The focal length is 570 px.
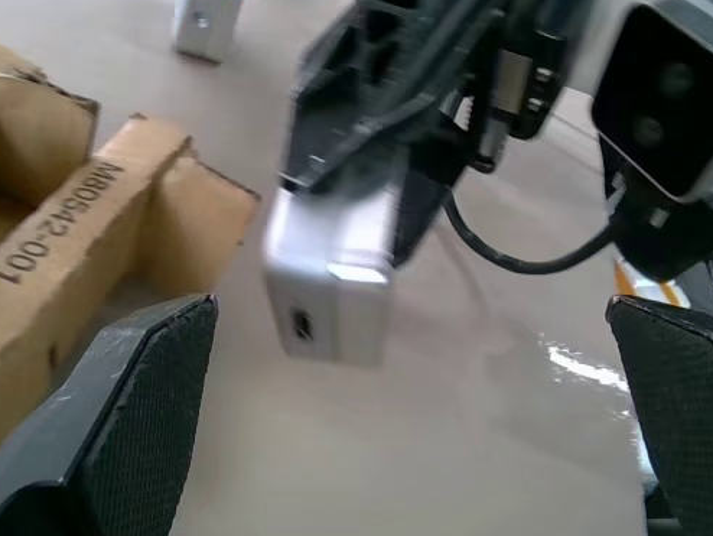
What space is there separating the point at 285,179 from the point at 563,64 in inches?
3.30

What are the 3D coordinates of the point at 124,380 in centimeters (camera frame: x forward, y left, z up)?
(6.8, 2.8, -1.4)

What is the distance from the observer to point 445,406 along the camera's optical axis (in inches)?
7.52

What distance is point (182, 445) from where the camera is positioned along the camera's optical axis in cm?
8.7

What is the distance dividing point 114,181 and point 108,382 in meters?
0.08

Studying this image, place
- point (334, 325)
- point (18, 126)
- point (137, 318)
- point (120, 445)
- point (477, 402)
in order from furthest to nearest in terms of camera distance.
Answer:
point (477, 402), point (18, 126), point (334, 325), point (137, 318), point (120, 445)

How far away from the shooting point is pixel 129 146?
0.488 feet

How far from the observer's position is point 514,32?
0.14 m

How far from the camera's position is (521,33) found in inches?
5.50

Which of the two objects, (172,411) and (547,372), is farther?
(547,372)

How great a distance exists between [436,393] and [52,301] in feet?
0.40

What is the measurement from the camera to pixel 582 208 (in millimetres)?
321

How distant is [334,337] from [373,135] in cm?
3.9

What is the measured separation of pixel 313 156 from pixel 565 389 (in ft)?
0.53

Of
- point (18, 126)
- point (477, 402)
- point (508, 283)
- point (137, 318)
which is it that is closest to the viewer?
point (137, 318)

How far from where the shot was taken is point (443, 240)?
24.8 cm

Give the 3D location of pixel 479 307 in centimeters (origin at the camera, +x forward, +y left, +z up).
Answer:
(23.1, -5.0, -1.6)

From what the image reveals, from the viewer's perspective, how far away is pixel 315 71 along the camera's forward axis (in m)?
0.11

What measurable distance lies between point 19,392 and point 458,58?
0.11 meters

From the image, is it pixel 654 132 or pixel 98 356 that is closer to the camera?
pixel 98 356

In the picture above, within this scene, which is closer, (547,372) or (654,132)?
(654,132)

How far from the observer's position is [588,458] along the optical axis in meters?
0.20

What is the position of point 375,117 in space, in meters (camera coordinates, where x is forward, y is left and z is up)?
(0.106, -0.004, 0.028)
